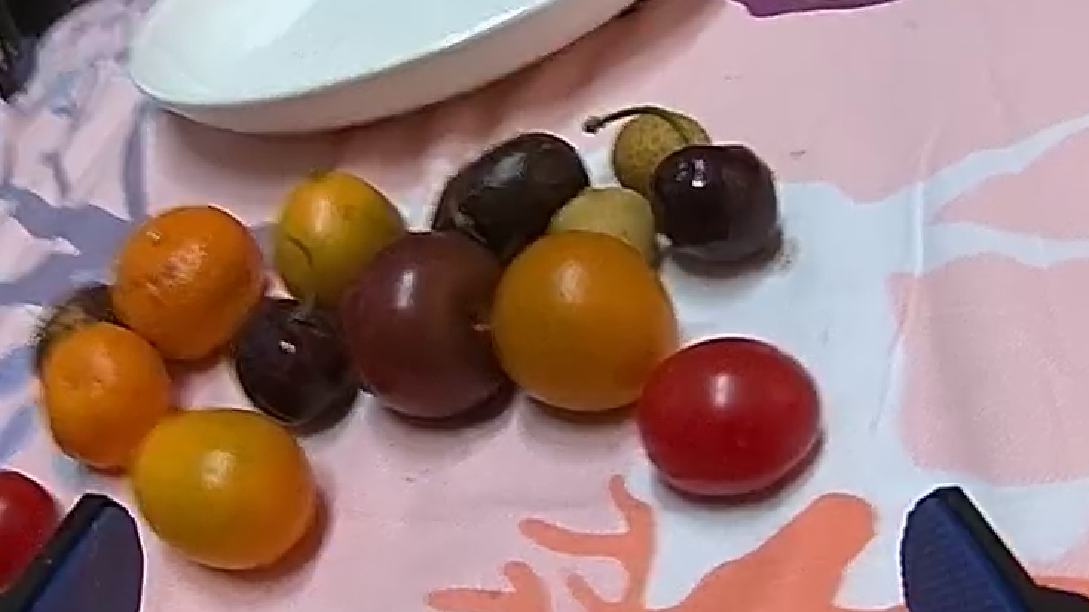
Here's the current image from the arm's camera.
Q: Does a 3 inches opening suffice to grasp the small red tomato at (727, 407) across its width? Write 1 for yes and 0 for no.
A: 1
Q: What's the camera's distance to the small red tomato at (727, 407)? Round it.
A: around 6 inches
